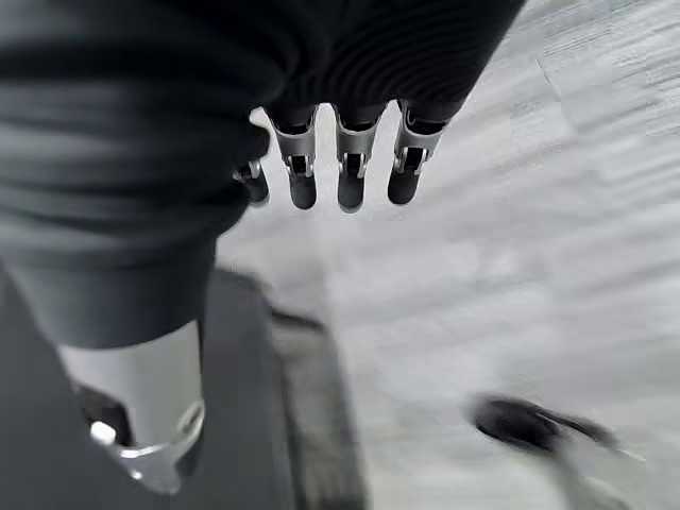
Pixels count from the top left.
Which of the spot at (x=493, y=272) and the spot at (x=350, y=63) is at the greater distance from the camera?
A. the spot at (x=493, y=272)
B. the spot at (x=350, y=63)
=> A.
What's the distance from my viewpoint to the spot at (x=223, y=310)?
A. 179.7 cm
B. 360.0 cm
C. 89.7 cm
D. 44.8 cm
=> D.
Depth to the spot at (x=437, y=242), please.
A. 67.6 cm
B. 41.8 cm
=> A.
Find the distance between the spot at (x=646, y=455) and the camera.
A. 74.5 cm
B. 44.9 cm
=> B.
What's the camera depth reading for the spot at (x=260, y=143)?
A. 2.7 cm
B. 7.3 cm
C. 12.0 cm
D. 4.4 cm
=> B.
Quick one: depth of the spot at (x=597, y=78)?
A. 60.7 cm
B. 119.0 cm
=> A.
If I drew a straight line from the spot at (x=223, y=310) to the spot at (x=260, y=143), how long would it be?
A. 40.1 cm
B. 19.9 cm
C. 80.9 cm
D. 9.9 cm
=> A.
